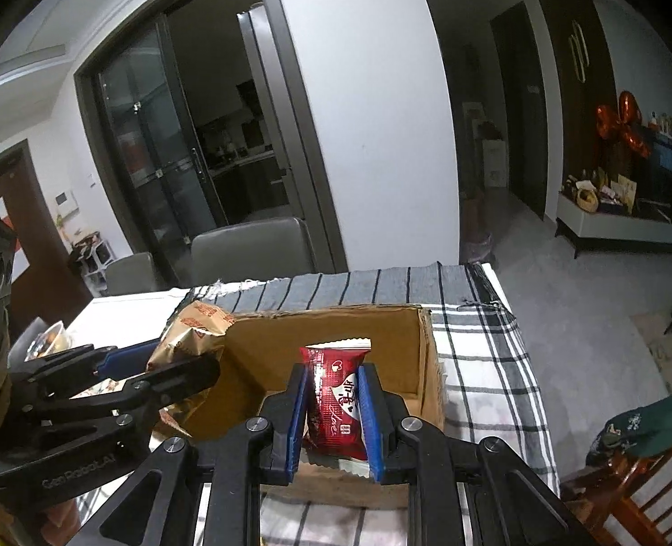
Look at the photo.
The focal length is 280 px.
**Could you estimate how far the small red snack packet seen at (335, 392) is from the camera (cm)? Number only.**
10.9

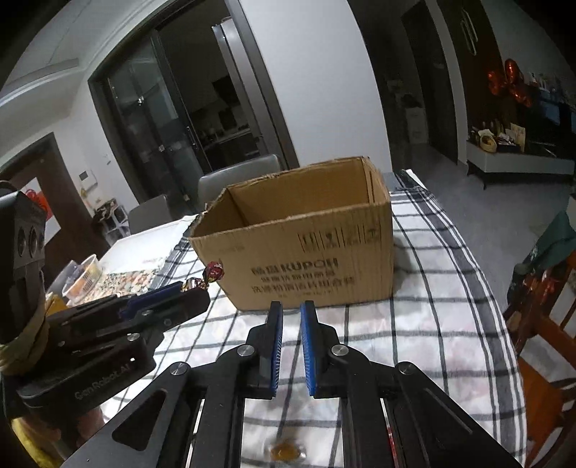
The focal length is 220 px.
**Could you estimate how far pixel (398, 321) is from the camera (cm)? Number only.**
24.5

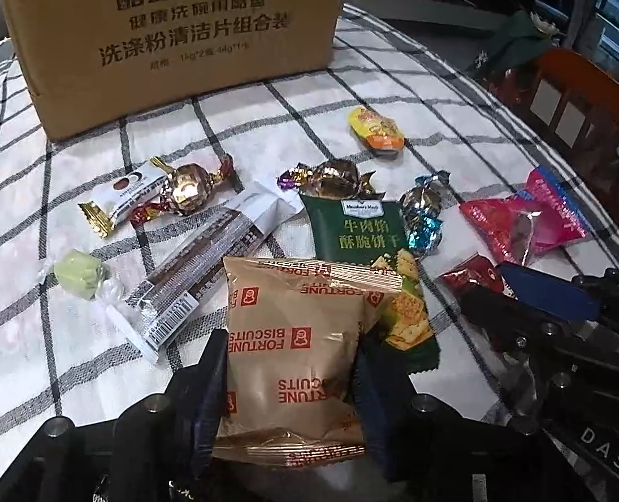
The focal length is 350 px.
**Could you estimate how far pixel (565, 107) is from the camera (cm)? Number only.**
40.7

